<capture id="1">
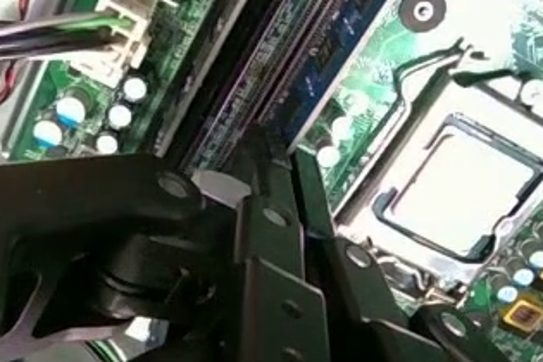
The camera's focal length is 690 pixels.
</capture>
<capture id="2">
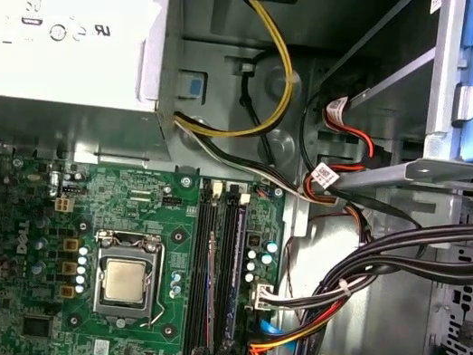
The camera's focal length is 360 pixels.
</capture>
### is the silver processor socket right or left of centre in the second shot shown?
Left

